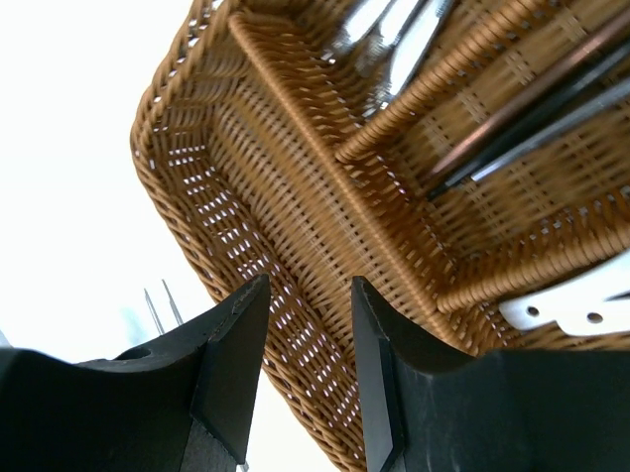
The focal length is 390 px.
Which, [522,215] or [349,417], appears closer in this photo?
[522,215]

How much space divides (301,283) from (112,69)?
24.1 cm

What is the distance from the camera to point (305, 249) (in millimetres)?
272

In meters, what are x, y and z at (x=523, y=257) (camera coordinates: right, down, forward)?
(0.088, 0.009, 0.162)

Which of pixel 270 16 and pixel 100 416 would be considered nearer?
pixel 100 416

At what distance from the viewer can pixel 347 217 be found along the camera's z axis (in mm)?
248

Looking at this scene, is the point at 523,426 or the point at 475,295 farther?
the point at 475,295

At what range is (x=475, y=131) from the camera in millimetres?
186

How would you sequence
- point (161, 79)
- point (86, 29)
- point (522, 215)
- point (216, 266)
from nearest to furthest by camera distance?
point (522, 215) → point (161, 79) → point (216, 266) → point (86, 29)

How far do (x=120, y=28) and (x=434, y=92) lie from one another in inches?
10.86

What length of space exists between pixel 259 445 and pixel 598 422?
1.416ft

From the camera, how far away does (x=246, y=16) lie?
0.19 meters

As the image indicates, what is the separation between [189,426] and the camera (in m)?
0.07

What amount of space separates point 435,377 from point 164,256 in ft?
1.22

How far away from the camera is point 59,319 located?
22.38 inches

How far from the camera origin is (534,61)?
0.17m

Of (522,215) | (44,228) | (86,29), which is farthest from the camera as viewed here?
(44,228)

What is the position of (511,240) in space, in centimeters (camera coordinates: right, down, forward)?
(10.0, 0.2, 19.4)

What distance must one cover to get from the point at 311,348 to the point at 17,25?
0.42 meters

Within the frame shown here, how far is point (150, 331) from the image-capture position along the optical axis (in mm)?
441

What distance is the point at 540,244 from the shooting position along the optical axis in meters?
0.16

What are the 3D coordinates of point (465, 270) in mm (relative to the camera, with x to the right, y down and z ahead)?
(77, 17, 196)

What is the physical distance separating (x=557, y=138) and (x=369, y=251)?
119mm
